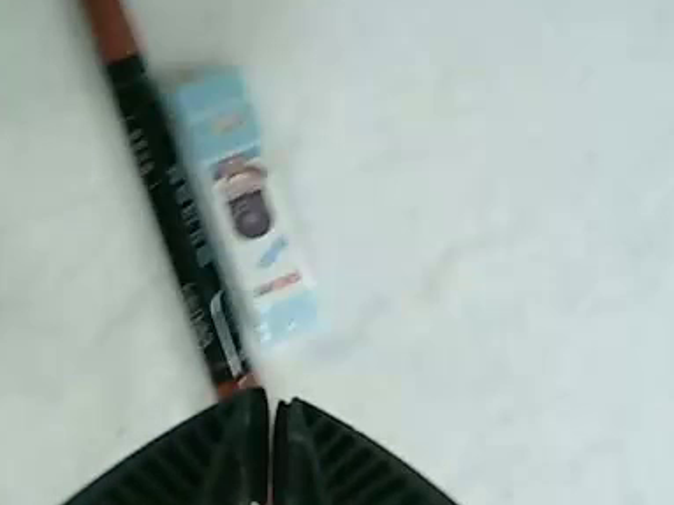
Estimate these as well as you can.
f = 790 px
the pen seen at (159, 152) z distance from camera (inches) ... 8.2
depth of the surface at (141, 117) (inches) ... 8.2
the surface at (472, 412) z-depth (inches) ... 9.6
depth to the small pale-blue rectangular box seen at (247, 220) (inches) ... 8.4
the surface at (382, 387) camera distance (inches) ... 9.4
